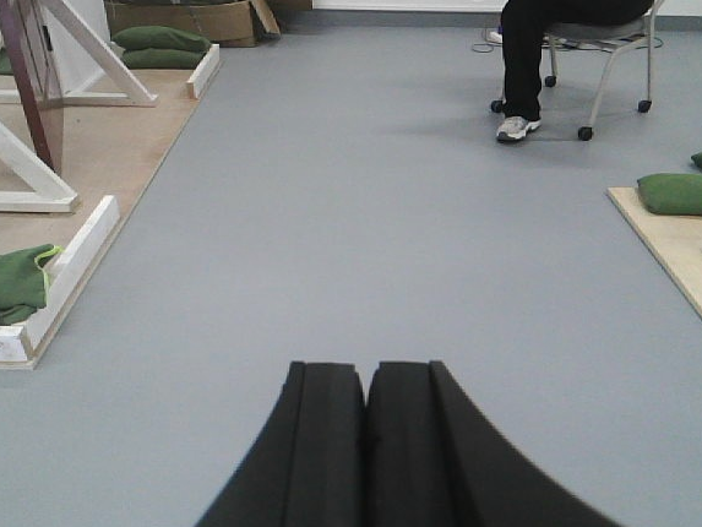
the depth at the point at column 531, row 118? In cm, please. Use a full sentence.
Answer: From where the picture was taken, the point at column 531, row 118 is about 249 cm away.
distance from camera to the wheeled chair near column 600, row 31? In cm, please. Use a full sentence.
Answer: The wheeled chair near column 600, row 31 is at a depth of 236 cm.
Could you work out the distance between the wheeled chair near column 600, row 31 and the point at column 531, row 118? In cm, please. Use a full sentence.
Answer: The actual distance between the wheeled chair near column 600, row 31 and the point at column 531, row 118 is close to 41 cm.
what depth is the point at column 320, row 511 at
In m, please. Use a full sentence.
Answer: The distance between the lens and the point at column 320, row 511 is 0.10 m.
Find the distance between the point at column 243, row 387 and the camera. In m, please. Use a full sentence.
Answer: In camera coordinates, the point at column 243, row 387 has a depth of 1.35 m.
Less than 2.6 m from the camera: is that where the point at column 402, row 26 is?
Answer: no
